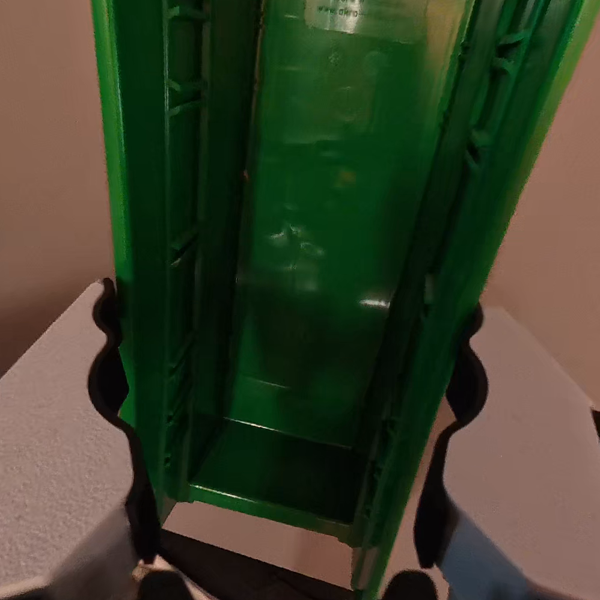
Along the viewing direction, how far away is point (374, 16)? 16.6 cm.
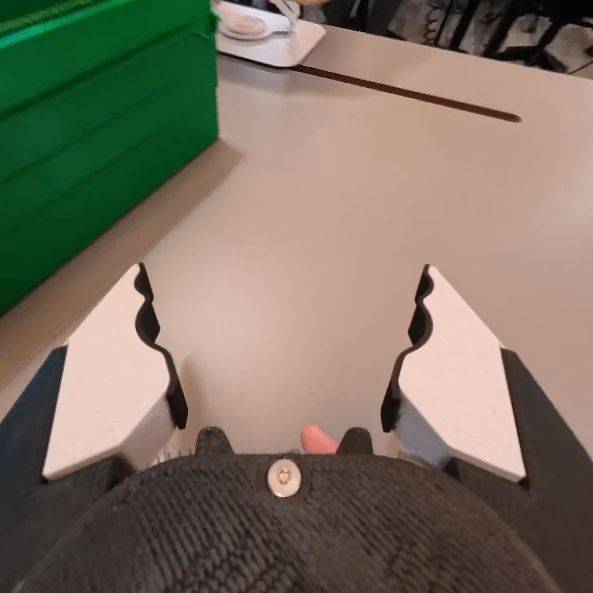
Along the viewing direction, how far away is point (305, 409)? 18.4 cm.
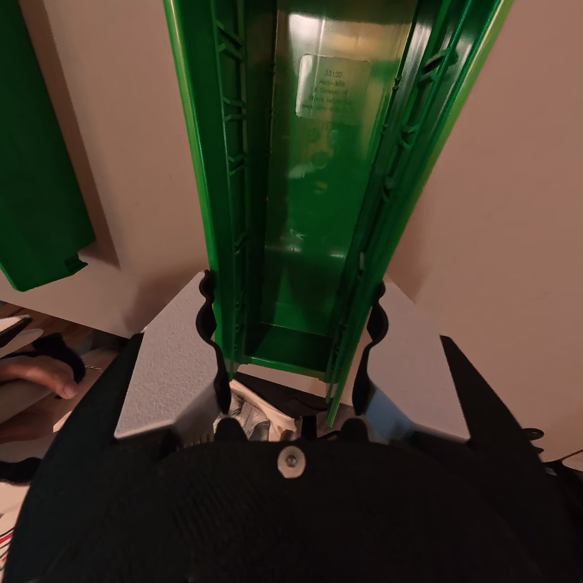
Along the viewing direction, how far away is point (549, 65)? 15.3 cm.
